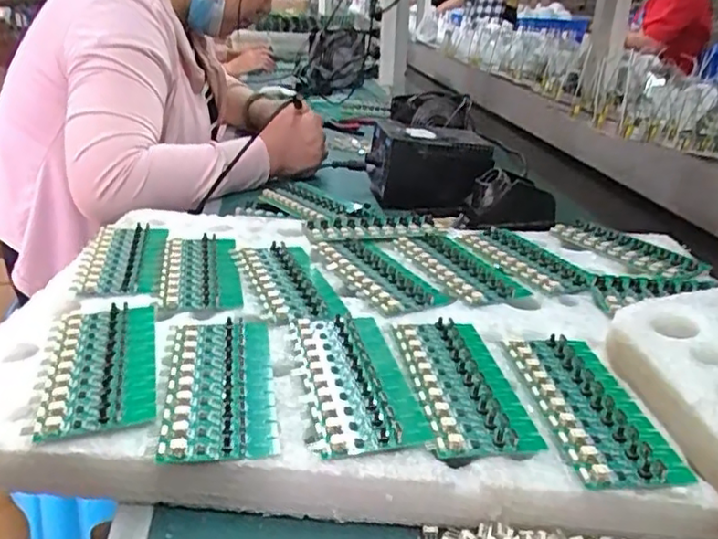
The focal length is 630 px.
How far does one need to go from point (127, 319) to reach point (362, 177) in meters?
0.490

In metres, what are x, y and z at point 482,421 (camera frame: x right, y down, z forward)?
(0.071, 0.087, 0.361)

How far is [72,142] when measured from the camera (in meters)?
0.759

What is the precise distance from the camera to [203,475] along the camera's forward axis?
328mm

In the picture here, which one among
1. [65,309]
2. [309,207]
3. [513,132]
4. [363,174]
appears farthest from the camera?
[513,132]

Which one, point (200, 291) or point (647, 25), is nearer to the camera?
point (200, 291)

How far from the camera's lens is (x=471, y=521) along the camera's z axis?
0.328 metres

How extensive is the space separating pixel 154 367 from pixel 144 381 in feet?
0.062

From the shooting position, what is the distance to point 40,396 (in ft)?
1.186

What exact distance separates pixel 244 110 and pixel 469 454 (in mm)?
964

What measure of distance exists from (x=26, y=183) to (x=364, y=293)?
63.6cm

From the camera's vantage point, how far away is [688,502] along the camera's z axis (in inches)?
12.55

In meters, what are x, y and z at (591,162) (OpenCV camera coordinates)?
(0.381, -0.176, 1.030)

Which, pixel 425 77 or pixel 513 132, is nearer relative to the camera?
pixel 513 132

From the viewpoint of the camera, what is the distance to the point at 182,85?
0.920 meters

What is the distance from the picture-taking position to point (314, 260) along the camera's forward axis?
56.6 centimetres

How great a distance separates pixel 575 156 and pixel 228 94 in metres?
0.643

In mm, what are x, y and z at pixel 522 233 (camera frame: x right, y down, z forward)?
(171, -38, 655)

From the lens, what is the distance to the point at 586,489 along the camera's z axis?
320mm

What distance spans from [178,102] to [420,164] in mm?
387

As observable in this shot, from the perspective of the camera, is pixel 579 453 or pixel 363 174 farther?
pixel 363 174

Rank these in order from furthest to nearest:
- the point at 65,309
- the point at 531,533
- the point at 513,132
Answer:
the point at 513,132
the point at 65,309
the point at 531,533

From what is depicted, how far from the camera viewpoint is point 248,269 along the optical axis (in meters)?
0.532
